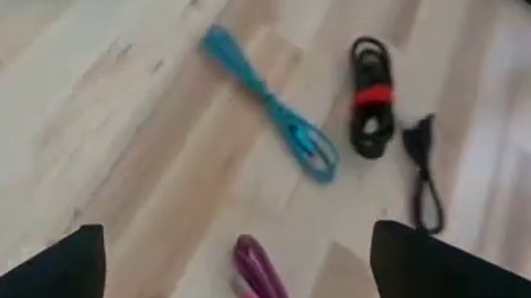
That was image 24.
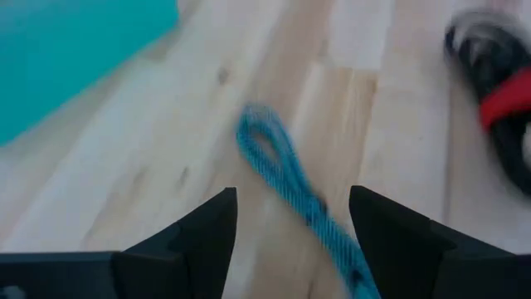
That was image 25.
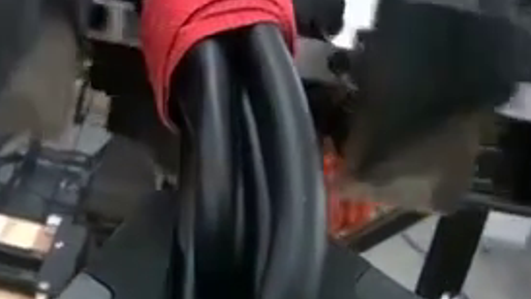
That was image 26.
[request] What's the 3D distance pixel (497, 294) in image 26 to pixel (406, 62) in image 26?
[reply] ~3862 millimetres
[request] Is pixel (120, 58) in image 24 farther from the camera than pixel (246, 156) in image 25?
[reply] yes
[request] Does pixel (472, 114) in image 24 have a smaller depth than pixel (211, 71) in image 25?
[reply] no
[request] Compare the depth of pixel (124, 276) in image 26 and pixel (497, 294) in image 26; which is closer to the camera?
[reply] pixel (124, 276) in image 26
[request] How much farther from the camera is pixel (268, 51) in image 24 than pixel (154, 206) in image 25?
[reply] 297 millimetres
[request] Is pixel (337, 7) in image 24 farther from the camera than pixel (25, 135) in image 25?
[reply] yes
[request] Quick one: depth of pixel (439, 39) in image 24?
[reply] ~568 millimetres
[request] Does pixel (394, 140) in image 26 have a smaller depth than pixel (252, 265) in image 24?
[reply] yes
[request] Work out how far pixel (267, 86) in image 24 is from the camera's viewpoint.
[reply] ~427 millimetres
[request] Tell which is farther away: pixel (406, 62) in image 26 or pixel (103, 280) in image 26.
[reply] pixel (406, 62) in image 26
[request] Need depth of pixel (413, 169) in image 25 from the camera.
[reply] ~145 millimetres
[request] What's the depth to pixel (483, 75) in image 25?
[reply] ~154 millimetres
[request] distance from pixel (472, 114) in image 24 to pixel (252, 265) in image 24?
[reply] ~311 millimetres
